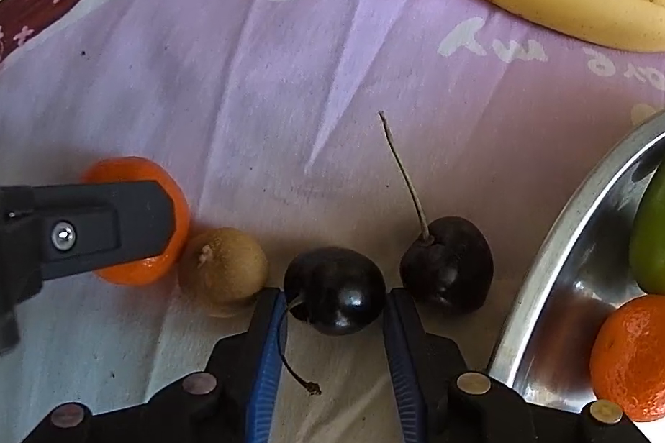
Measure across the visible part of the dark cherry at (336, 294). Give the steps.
Real size ~ 2.4 cm
Edges: (325, 247), (346, 334)
Size in the image = sqrt((346 - 325)**2 + (334 - 247)**2) = 89 px
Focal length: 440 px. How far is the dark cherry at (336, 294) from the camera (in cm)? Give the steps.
Depth = focal length * real size / size in the image = 440 * 2.4 / 89 = 11.9 cm
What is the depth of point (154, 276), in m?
0.116
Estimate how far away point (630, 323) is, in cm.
10.5
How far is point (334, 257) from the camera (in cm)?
11.7
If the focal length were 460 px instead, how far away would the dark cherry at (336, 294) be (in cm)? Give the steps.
Depth = focal length * real size / size in the image = 460 * 2.4 / 89 = 12.4 cm
